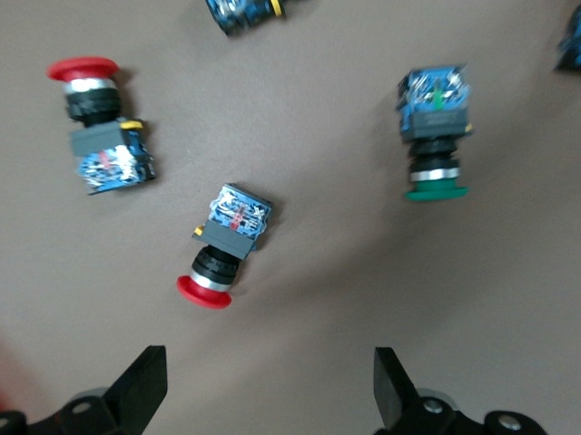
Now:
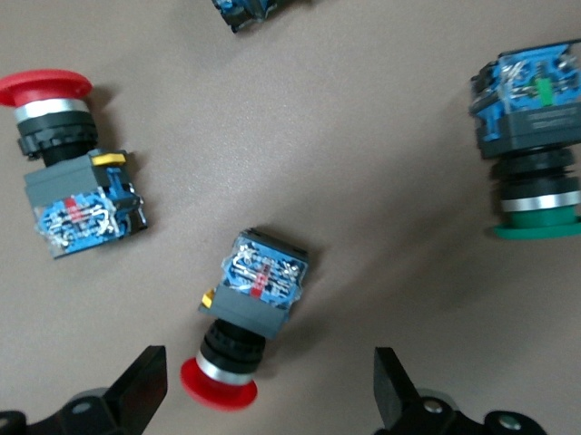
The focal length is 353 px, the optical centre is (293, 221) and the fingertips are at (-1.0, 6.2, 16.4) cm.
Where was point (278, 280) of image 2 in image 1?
[249, 218]
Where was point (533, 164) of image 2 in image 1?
[427, 148]
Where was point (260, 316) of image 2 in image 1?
[236, 243]
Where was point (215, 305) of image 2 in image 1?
[204, 234]
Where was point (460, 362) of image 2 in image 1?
[380, 290]
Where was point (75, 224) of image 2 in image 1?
[106, 170]
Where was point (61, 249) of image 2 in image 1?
[94, 188]
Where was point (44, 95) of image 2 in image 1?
[85, 75]
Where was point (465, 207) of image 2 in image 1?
[388, 177]
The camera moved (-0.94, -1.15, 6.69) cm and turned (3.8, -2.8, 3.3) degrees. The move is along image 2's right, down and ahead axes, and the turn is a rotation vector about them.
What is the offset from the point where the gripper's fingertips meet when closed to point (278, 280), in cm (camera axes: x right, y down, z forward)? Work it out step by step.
In image 1: (249, 218)
Lens distortion: small
With the camera's turn undone = (249, 218) rotated by (-3.8, 2.8, -3.3) degrees = (267, 243)
Disparity in y = 243 - 280 = -37 px
Pixels from centre = 243 - 221 = 22 px
Depth = (focal length * move down - pixels from centre * move ahead) / disparity = (353 * (-1.15) - 22 * 6.69) / (-37) = (-405.95 - 147.18) / (-37) = -553.13 / (-37) = 14.9 cm
Right of the camera = (x - centre x) * depth / focal length = (278 - 293) * 14.9 / 353 = -0.6 cm
Down from the camera = (y - centre y) * depth / focal length = (280 - 221) * 14.9 / 353 = 2.5 cm
Offset = (right, down, depth) - fingertips = (-0.6, 2.5, 14.9) - (-1.0, 6.2, 16.4) = (0.4, -3.7, -1.5) cm
If I closed now, would that point be between the fingertips? no
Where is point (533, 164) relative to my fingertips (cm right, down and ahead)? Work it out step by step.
In image 1: (427, 148)
Lens distortion: small
With the camera's turn undone = (427, 148) rotated by (-3.8, 2.8, -3.3) degrees = (442, 163)
Disparity in x = 442 - 533 = -91 px
Pixels from centre = 442 - 293 = 149 px
Depth = (focal length * move right - pixels from centre * move ahead) / disparity = (353 * (-0.94) - 149 * 6.69) / (-91) = (-331.82 - 996.81) / (-91) = -1328.63 / (-91) = 14.6 cm
Right of the camera = (x - centre x) * depth / focal length = (533 - 293) * 14.6 / 353 = 9.9 cm
Down from the camera = (y - centre y) * depth / focal length = (164 - 221) * 14.6 / 353 = -2.4 cm
Offset = (right, down, depth) - fingertips = (9.9, -2.4, 14.6) - (-1.0, 6.2, 16.4) = (10.9, -8.6, -1.8) cm
If I closed now, would that point be between the fingertips? no
